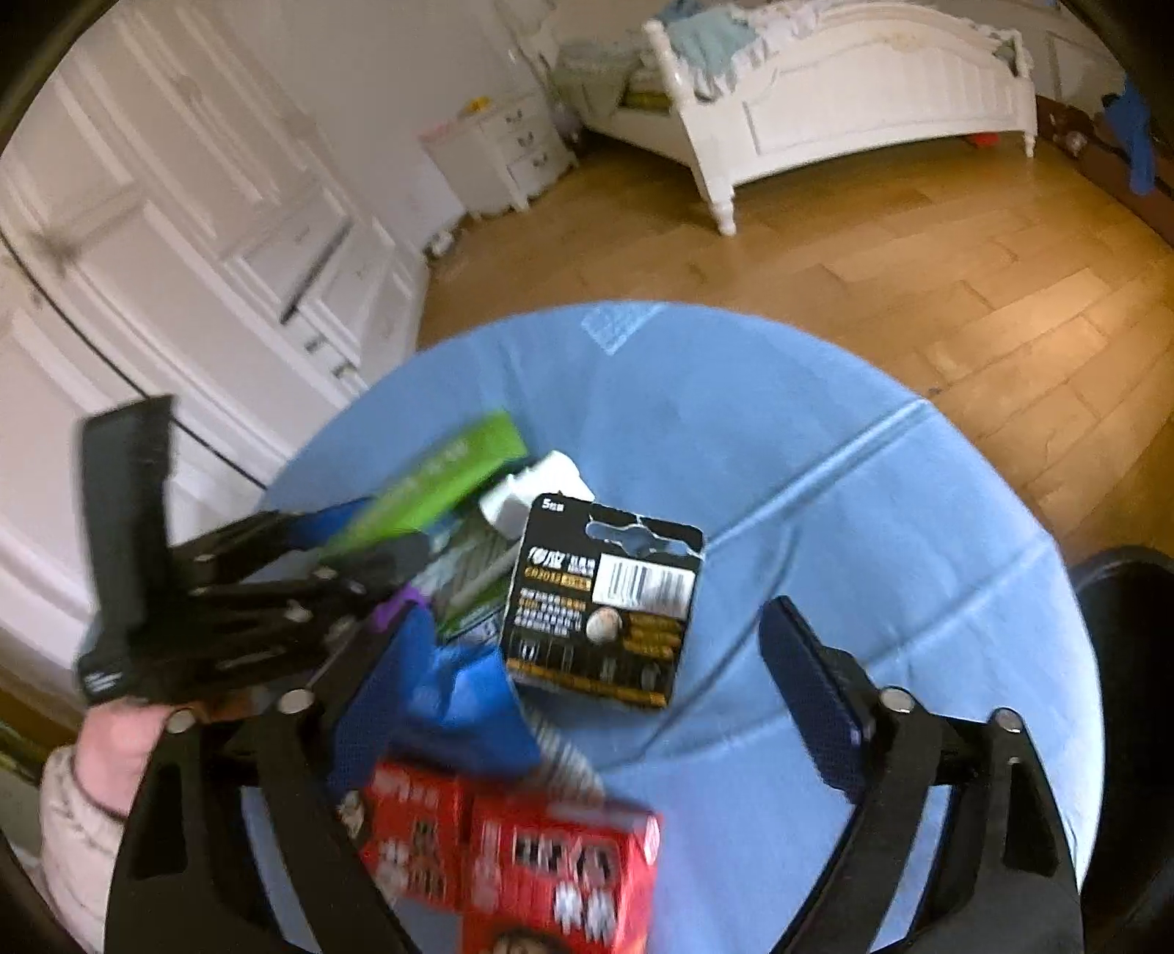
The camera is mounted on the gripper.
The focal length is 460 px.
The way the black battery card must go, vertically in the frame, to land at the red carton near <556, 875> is down.
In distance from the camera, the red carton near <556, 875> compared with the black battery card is closer.
